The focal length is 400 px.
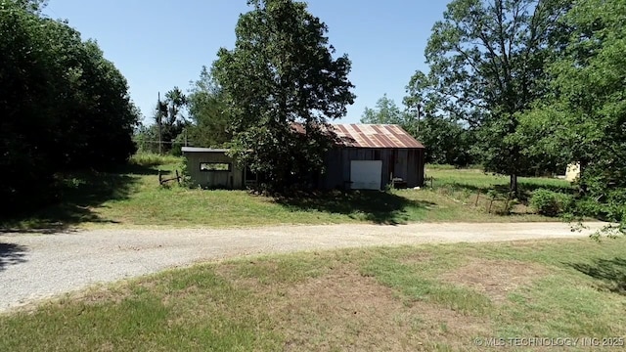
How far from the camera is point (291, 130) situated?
21.2m

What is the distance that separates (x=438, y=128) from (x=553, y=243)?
1601 cm

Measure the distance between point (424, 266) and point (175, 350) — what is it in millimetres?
6769

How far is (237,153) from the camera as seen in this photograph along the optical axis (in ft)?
67.7

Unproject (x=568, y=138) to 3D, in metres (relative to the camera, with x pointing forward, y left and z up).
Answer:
(11.29, -7.14, 1.05)

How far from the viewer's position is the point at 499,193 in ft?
87.5

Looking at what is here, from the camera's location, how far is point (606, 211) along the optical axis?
990 cm

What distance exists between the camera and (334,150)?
24828 millimetres

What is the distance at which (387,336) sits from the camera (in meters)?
6.52

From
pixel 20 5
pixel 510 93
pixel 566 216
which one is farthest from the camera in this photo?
pixel 510 93

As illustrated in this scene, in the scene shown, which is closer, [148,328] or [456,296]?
[148,328]

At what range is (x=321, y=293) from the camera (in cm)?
802

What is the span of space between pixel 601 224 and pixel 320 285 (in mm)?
18270

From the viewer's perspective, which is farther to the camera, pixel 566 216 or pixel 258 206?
pixel 258 206

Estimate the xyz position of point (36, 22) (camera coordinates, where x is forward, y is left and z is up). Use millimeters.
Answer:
(18188, 12423, 6882)

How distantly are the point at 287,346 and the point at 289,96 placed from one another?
1638 centimetres

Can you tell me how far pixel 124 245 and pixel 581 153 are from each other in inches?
661

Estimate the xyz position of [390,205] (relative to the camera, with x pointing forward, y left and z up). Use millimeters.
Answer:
(21062, -4049, -1553)

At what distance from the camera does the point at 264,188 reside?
2142 cm

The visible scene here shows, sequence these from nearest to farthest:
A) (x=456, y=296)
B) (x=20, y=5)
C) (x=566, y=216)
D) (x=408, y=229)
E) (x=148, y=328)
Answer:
(x=148, y=328), (x=456, y=296), (x=566, y=216), (x=408, y=229), (x=20, y=5)

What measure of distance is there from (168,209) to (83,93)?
14861 millimetres

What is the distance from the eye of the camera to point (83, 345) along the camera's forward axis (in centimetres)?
550

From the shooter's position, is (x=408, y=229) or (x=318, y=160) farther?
(x=318, y=160)
